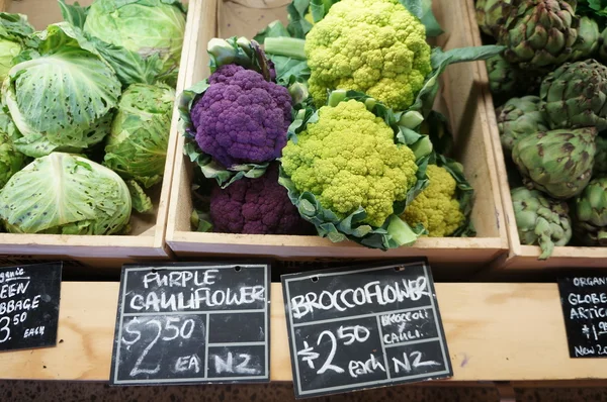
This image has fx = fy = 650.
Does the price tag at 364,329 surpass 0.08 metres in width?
yes

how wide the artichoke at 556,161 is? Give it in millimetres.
100 millimetres

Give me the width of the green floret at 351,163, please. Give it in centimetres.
14.8 centimetres

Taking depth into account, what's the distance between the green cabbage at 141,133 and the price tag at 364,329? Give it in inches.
15.4 inches

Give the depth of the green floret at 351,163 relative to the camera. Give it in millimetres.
779 millimetres

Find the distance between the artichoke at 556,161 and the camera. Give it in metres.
0.830 metres

